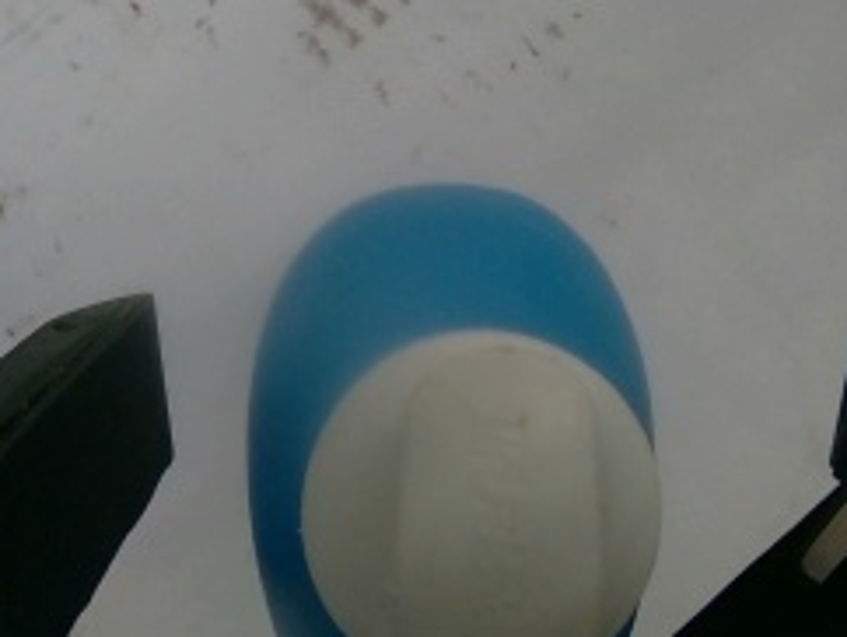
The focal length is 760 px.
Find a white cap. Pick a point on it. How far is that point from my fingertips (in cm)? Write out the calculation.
Where the fingertips would meet: pixel (488, 327), depth ≈ 11.4 cm
White cap: pixel (481, 481), depth ≈ 5.8 cm
Ahead = object depth - fingertip depth = 5.8 - 11.4 = -5.6 cm
Right of the fingertips ≈ -0.5 cm
Down from the fingertips ≈ 0.8 cm
Distance = √(ahead² + right² + down²) = √((-5.6)² + (-0.5)² + 0.8²) = 5.7 cm
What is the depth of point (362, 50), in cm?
25.7
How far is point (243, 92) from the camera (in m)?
0.255
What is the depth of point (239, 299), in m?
0.253
